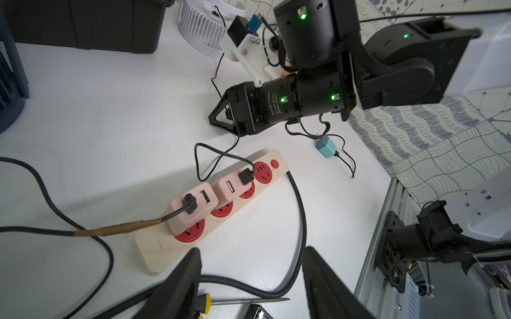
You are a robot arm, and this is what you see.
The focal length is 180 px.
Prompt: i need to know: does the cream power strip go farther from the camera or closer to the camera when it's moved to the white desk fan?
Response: farther

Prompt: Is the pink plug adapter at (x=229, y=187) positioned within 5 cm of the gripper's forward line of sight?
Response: Yes

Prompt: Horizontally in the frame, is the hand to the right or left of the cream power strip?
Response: right

